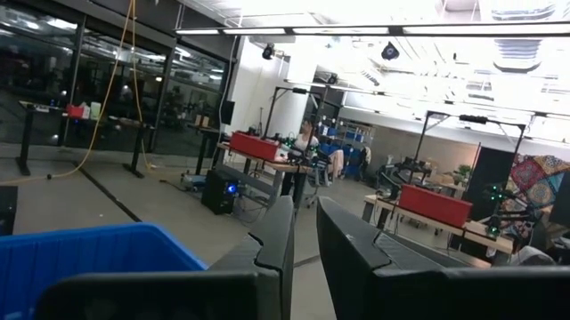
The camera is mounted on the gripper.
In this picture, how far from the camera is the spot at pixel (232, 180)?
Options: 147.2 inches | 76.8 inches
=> 147.2 inches
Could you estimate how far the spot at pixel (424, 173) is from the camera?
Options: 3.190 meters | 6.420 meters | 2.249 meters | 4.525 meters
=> 3.190 meters
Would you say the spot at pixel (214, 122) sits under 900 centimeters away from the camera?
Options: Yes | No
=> Yes
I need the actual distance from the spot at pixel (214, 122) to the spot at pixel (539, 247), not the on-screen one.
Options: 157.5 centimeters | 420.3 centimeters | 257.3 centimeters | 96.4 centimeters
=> 420.3 centimeters
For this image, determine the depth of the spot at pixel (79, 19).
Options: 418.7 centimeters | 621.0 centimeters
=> 418.7 centimeters
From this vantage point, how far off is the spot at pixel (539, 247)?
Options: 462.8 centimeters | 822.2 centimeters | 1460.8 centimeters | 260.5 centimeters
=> 260.5 centimeters
